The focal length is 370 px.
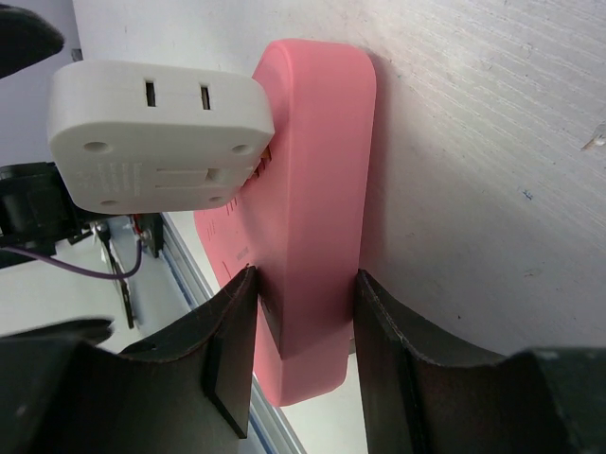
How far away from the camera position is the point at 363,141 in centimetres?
11.8

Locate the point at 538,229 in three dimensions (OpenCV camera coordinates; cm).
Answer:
(5.9, -0.1, 9.6)

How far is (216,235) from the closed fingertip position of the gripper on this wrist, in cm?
6.4

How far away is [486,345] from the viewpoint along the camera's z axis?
4.69 inches

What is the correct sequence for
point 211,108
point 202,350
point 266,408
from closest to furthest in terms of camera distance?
point 202,350
point 211,108
point 266,408

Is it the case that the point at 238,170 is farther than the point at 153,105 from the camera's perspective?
Yes

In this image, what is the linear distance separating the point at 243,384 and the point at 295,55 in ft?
0.313

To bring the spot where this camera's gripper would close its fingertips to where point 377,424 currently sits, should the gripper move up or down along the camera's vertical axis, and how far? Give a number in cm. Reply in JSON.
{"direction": "down", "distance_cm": 3.0}

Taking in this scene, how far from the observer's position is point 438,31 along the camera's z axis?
0.103m

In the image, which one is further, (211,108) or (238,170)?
(238,170)

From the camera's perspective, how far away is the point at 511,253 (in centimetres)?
10.4

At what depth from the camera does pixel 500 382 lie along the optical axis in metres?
0.039

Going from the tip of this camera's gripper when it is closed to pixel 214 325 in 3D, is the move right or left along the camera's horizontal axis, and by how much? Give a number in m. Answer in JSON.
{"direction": "left", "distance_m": 0.021}

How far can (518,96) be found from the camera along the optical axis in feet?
0.300

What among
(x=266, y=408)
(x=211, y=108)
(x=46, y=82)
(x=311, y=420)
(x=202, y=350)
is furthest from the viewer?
(x=46, y=82)

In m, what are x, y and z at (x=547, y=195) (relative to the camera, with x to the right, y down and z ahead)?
(0.059, -0.009, 0.092)

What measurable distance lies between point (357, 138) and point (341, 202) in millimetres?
21

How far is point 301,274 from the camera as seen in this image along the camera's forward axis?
4.95 inches

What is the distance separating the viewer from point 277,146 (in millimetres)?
116

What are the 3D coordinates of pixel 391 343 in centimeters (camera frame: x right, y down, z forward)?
(1.6, 2.2, 7.5)

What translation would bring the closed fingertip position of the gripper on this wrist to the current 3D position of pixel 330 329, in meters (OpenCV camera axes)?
(0.009, 0.018, -0.010)

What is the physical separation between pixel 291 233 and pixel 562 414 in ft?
0.309

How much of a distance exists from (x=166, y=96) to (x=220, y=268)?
118mm

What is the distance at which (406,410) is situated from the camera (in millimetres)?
63

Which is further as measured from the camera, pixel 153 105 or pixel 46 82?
pixel 46 82

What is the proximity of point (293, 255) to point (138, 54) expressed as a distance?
30.6 centimetres

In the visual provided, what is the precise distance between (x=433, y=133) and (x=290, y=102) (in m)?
0.045
